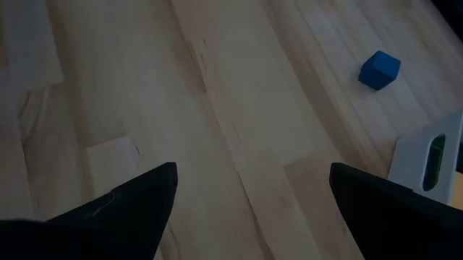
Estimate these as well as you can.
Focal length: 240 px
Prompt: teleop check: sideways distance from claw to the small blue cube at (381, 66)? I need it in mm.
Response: Right 161 millimeters.

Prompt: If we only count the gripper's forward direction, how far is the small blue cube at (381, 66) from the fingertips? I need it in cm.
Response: Around 18.5 centimeters.

